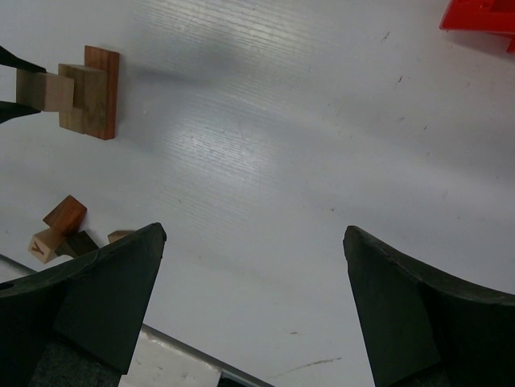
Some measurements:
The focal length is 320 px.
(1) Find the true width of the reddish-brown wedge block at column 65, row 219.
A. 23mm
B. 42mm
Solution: B. 42mm
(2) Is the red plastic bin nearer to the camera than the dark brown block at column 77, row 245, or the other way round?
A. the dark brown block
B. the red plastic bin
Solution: B. the red plastic bin
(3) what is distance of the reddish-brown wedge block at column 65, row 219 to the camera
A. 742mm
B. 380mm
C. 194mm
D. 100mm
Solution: B. 380mm
